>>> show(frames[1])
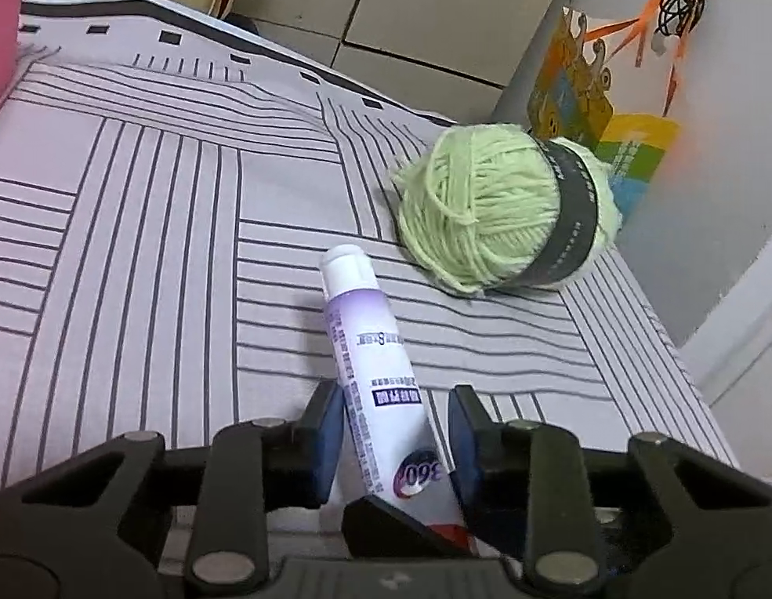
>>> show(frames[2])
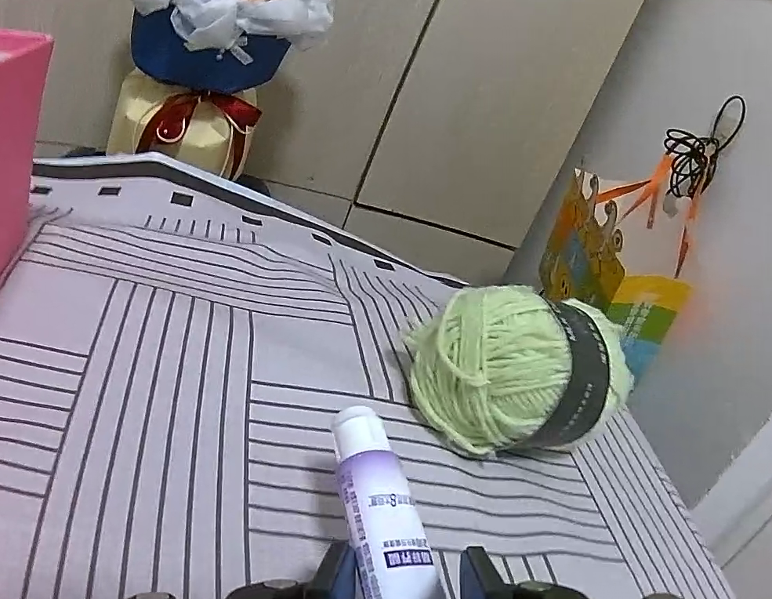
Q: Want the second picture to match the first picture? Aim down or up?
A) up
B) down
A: B) down
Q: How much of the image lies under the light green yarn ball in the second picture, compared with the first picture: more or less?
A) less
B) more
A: A) less
